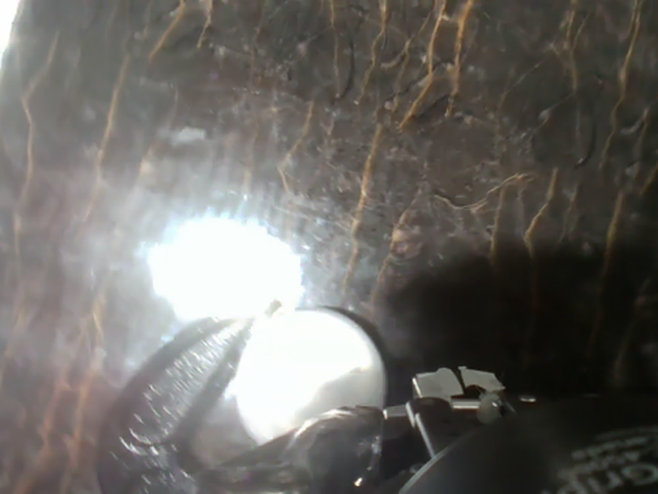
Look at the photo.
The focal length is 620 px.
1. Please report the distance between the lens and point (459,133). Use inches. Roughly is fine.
14in
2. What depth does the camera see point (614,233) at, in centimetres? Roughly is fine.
36cm
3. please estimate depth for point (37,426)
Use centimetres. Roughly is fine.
34cm
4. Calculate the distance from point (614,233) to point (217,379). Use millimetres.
241mm
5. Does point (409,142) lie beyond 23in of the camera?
No
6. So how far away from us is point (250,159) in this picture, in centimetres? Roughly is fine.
35cm
